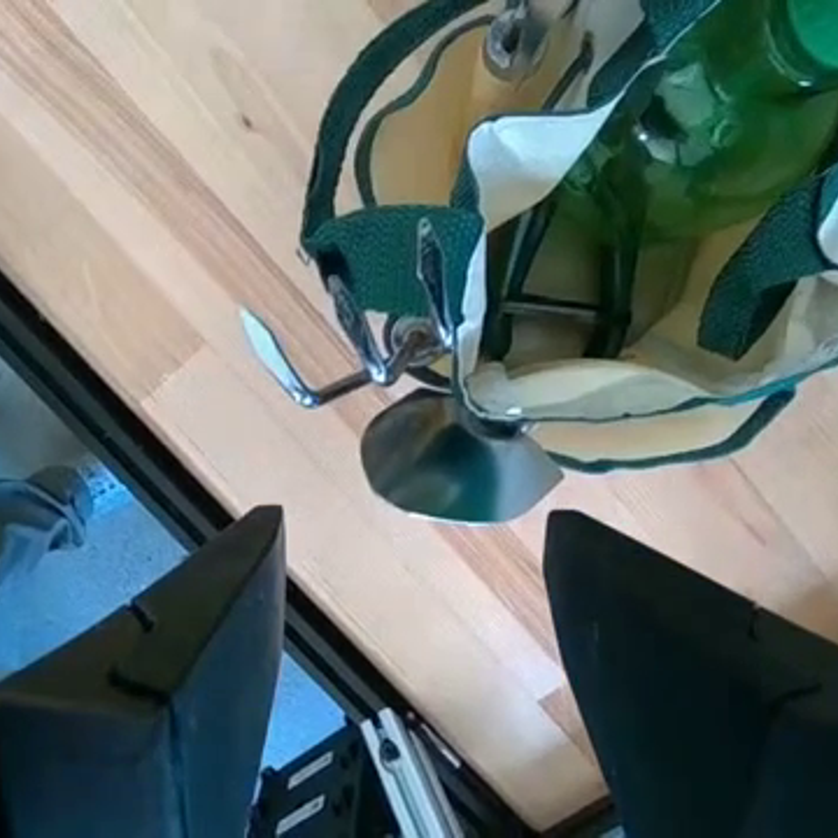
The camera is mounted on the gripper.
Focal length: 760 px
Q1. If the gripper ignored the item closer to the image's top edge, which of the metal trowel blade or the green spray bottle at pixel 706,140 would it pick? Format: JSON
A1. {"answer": "the metal trowel blade"}

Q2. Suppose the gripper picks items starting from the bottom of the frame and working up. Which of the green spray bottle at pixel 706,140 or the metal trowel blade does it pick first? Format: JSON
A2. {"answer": "the metal trowel blade"}

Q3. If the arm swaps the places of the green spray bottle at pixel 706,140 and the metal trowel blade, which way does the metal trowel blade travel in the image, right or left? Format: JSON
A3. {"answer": "right"}

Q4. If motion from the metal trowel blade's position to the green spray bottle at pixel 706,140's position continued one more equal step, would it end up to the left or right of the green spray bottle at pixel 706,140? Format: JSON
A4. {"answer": "right"}

